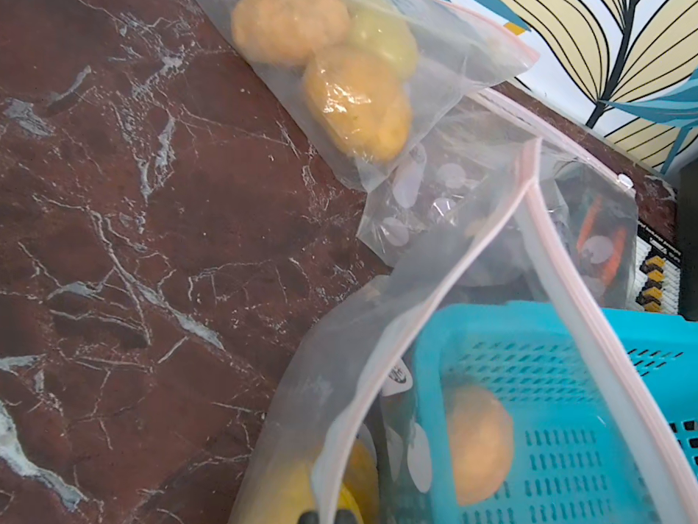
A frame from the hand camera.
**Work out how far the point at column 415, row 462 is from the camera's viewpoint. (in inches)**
8.9

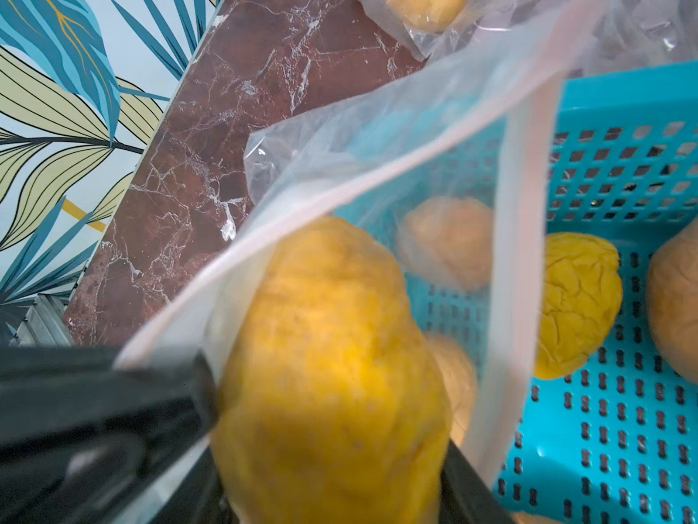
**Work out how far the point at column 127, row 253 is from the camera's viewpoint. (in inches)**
15.8

